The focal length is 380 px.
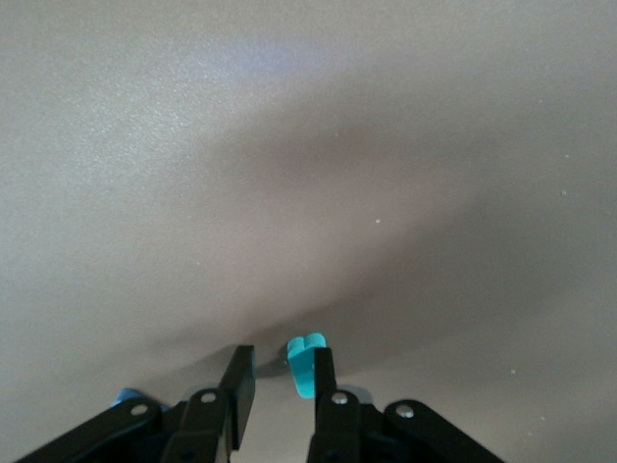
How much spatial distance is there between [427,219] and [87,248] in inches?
5.38

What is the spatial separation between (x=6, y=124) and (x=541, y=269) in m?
0.219

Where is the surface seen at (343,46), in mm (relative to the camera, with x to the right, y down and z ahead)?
(13, -67, 136)

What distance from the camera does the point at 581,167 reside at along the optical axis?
15.0 cm

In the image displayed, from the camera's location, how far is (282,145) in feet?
0.473

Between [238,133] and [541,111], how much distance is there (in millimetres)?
116

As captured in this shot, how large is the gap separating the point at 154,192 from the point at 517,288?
0.511 feet

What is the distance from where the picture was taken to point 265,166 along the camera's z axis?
146mm

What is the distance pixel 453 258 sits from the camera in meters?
0.158

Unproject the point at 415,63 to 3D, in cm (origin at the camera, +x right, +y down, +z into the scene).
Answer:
(3.9, -6.2, 13.8)

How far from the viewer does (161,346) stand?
163mm

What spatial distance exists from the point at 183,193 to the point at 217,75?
0.151 feet

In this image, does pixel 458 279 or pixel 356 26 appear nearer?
pixel 356 26

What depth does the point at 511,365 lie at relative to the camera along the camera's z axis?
6.74 inches

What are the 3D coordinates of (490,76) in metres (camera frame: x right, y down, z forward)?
(0.068, -0.058, 0.140)

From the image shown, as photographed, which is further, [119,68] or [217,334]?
[217,334]

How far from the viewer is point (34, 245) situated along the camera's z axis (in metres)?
0.150

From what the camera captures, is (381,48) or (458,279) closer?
(381,48)

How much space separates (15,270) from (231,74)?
117 millimetres

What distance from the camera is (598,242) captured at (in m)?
0.158

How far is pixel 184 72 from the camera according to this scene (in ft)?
0.449
